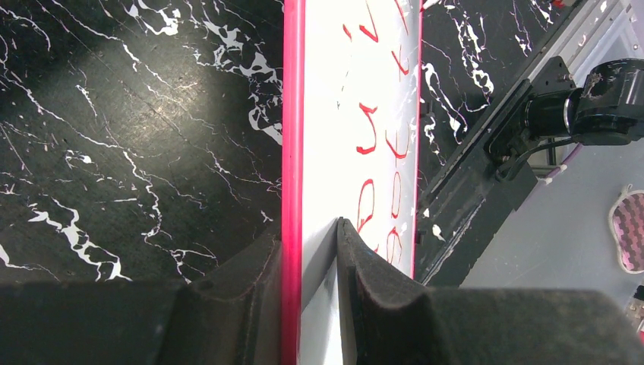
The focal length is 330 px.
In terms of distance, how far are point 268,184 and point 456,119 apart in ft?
0.86

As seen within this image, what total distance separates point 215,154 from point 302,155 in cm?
21.8

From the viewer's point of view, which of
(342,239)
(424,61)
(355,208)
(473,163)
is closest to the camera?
(342,239)

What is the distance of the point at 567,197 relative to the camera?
0.53 meters

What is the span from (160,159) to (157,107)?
0.04m

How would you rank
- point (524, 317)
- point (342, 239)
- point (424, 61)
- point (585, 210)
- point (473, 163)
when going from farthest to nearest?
point (585, 210) > point (473, 163) > point (424, 61) > point (342, 239) > point (524, 317)

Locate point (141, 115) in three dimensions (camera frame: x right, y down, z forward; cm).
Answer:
(-15.1, -6.0, 28.1)

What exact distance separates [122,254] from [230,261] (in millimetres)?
244

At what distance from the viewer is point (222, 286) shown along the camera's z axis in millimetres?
73

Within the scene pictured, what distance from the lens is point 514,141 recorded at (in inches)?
17.88

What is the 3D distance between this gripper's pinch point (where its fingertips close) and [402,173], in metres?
0.16

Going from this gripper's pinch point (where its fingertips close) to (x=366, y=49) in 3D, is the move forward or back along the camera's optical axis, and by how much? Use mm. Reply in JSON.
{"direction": "forward", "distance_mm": 27}

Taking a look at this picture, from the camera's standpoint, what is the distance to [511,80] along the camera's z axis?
45.5 centimetres

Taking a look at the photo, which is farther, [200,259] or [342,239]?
[200,259]

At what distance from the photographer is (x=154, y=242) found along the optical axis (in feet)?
0.96

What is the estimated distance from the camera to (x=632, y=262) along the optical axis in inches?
24.26

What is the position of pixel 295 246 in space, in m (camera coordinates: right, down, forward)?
(-0.007, 0.020, 0.109)

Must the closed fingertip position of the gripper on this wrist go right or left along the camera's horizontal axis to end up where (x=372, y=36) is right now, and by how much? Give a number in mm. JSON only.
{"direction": "right", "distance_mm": 34}

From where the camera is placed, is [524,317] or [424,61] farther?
[424,61]

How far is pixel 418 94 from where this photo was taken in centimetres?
36.5

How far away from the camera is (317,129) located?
0.398 ft

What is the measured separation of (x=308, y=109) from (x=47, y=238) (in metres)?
0.27

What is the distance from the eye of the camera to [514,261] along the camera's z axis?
0.49m

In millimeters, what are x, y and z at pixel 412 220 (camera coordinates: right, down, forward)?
(100, 36, 340)

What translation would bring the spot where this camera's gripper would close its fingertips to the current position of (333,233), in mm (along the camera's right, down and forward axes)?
(10, 3, -9)

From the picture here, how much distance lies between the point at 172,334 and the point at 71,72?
0.31m
